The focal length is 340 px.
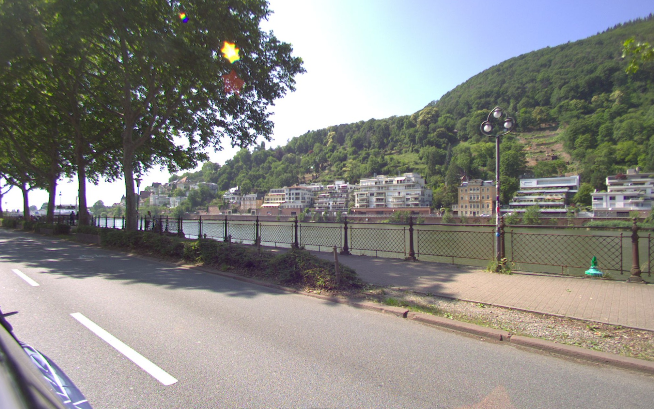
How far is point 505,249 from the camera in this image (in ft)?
27.6

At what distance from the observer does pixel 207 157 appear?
29646mm

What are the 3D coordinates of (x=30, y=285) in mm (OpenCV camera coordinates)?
(-5937, 1627, 6934)

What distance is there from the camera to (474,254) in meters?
8.93

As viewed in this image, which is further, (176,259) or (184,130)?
(184,130)

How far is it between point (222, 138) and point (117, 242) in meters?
11.5

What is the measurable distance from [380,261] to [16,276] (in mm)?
9216

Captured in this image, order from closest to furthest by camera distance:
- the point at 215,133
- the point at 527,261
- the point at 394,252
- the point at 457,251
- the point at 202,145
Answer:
the point at 527,261 → the point at 457,251 → the point at 394,252 → the point at 215,133 → the point at 202,145

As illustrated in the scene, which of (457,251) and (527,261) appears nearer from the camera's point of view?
(527,261)

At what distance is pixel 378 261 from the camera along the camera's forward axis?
10.2 metres

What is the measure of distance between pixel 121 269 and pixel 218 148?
637 inches

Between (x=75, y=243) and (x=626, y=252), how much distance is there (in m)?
22.4

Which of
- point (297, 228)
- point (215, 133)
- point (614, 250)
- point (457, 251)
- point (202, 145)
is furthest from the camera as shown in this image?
point (202, 145)

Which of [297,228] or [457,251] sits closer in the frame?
[457,251]

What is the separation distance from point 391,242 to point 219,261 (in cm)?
522

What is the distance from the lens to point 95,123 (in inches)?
1108

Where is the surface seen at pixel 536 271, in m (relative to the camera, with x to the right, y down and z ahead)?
(5.15, 1.59, 8.14)

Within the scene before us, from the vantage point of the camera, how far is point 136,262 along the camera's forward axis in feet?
36.5

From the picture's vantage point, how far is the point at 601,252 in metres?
7.30

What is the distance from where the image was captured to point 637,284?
22.0 ft

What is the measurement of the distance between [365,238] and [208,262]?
4960 mm

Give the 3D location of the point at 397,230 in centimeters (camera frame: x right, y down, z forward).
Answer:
(230, 81, 1029)

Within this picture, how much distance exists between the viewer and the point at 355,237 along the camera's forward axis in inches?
448
